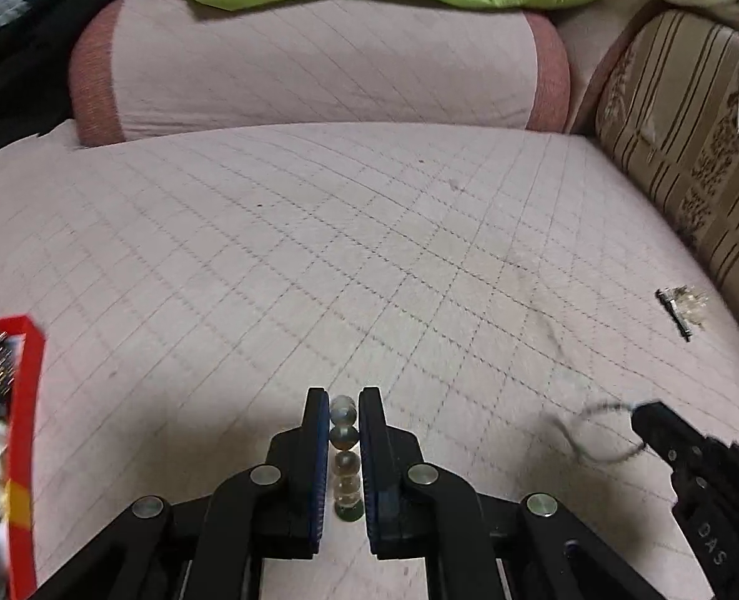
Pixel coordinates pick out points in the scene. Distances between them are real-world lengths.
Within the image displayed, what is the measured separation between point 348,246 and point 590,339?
0.730 ft

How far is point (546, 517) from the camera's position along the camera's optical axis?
0.06 meters

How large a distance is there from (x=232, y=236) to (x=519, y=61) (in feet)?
1.65

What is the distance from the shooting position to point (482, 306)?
298mm

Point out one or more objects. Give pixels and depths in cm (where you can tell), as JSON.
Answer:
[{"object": "pink bolster", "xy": [317, 64], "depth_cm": 43.4}, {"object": "white pearl bracelet", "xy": [345, 454]}, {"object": "red-rimmed jewelry tray", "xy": [26, 420], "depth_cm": 16.9}]

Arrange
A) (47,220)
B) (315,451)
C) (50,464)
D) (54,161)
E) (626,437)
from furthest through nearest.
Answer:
(54,161) → (47,220) → (626,437) → (50,464) → (315,451)

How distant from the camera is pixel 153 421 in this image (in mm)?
205

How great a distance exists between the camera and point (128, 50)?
356mm

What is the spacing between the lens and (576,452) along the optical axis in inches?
8.85

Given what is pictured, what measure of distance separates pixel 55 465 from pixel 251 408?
0.474 feet

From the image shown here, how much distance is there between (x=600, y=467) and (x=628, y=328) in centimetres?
14.8

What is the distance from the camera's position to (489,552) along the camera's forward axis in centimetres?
5.6

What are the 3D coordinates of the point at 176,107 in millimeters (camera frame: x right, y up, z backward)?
(-256, 262, -424)

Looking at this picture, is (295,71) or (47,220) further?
(295,71)

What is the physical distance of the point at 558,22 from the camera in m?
0.52

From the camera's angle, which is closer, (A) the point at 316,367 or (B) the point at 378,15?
(A) the point at 316,367

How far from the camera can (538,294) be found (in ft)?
1.02

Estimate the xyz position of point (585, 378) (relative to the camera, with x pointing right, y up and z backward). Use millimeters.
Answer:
(170, -61, -263)
